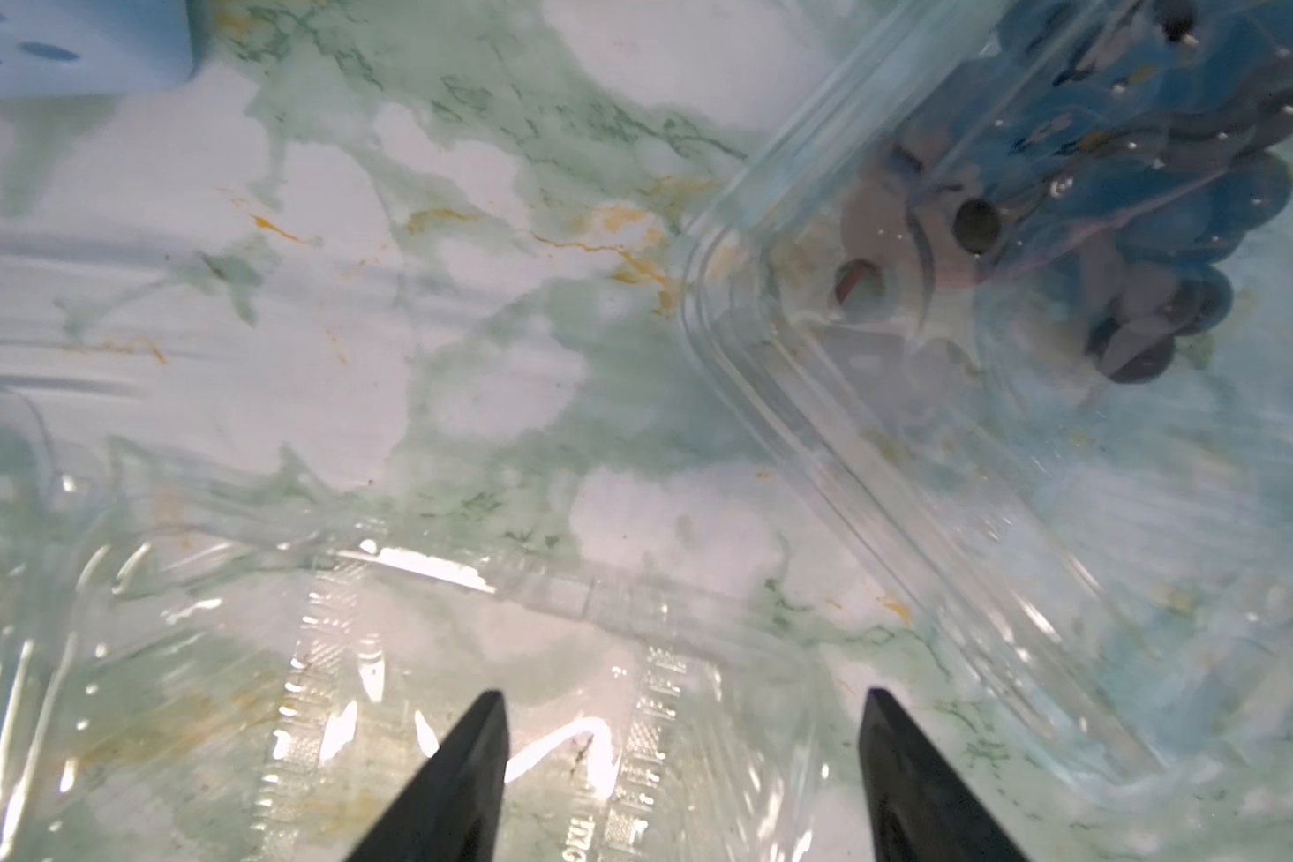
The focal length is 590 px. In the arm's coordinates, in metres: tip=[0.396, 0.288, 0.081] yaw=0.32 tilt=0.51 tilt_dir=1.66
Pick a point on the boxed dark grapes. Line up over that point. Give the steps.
Boxed dark grapes: pixel (1146, 171)
Going straight down, the gripper lands at: (640, 594)
Gap right in the picture ≈ 0.102 m
Gap up in the picture ≈ 0.096 m
Picture right, in the arm's axes = (cos(yaw), sin(yaw)) = (cos(0.32), sin(0.32)) = (0.949, 0.315)
Picture up, in the arm's axes = (-sin(yaw), cos(yaw)) = (-0.315, 0.949)
Move = gap right × picture right + gap up × picture up = 0.102 × (0.949, 0.315) + 0.096 × (-0.315, 0.949) = (0.067, 0.123) m
Target = tip + move = (0.396, 0.288) + (0.067, 0.123) = (0.463, 0.411) m
Distance to move = √(0.067² + 0.123²) = 0.140 m
Lined up before the move (within 0.02 m)? 0.140 ≥ 0.02, so no
